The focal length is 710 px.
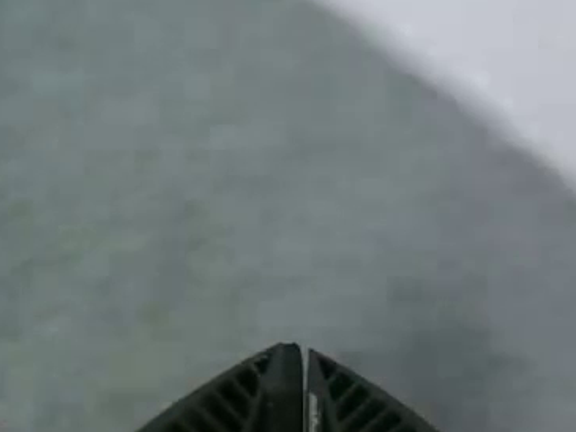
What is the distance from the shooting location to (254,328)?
371mm

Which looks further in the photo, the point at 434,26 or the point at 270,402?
the point at 434,26

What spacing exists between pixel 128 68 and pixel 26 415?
186 mm

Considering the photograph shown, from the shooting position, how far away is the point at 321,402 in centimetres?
11.9

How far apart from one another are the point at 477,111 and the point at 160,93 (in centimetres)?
21.4

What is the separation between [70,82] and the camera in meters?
0.38

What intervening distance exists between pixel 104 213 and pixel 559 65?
286 mm

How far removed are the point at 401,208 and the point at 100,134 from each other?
17.6 cm

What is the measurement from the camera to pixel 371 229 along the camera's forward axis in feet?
1.36

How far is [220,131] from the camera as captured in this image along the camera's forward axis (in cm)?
40.4

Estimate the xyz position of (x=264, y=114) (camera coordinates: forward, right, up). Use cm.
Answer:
(41.8, -1.3, 5.9)

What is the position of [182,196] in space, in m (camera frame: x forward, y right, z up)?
(0.382, -0.055, 0.010)

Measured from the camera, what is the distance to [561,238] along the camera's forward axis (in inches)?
18.41

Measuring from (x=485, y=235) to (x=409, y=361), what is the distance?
10.3 centimetres

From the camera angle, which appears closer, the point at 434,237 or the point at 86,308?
the point at 86,308

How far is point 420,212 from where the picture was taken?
43.4cm

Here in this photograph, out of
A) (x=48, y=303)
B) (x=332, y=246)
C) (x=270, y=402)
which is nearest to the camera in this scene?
(x=270, y=402)

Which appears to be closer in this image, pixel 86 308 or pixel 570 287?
pixel 86 308

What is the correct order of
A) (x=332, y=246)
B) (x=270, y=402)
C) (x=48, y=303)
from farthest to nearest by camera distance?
(x=332, y=246)
(x=48, y=303)
(x=270, y=402)

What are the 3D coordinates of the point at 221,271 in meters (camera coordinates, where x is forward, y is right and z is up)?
(0.376, -0.035, -0.029)

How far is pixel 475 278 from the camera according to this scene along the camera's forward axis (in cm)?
43.1

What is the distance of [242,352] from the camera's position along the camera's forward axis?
36.5 cm

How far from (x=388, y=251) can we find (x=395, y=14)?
159 millimetres
